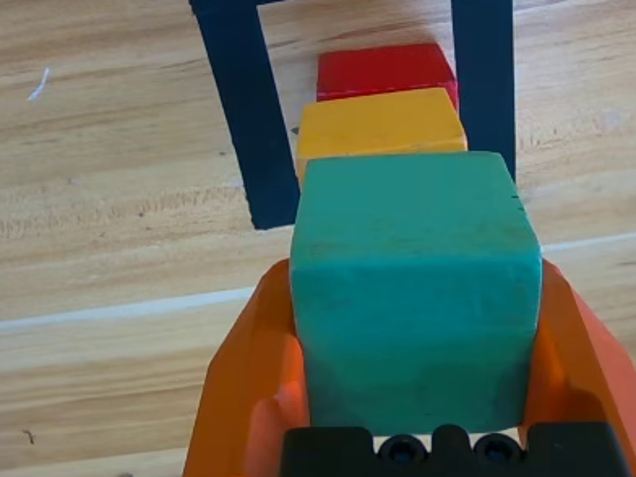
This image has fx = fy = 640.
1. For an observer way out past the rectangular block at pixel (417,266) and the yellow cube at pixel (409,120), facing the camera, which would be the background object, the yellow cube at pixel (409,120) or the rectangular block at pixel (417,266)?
the rectangular block
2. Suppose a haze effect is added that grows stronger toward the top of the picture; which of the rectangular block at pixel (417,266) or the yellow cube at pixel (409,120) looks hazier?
the yellow cube
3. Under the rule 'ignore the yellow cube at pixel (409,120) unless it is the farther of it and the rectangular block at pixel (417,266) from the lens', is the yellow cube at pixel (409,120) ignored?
no
